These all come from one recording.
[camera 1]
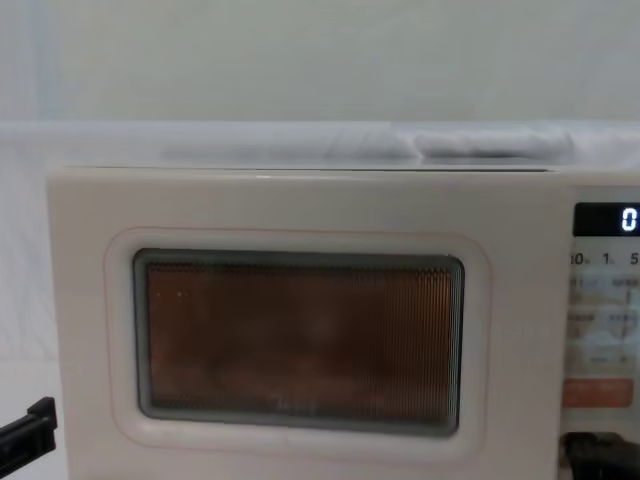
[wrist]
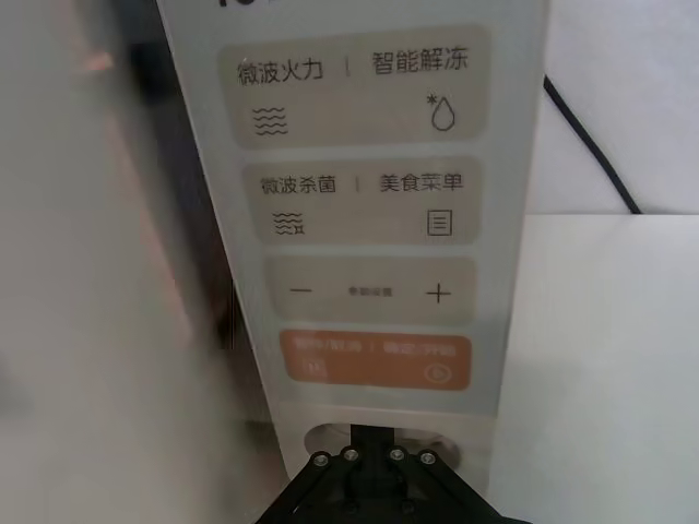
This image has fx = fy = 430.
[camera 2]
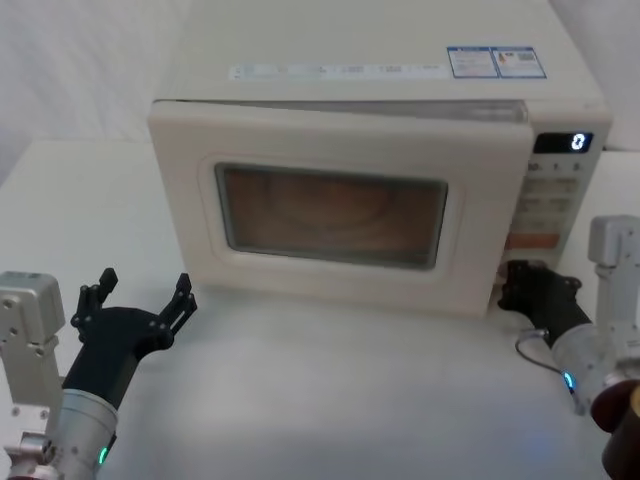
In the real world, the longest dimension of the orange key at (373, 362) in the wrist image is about 0.06 m.
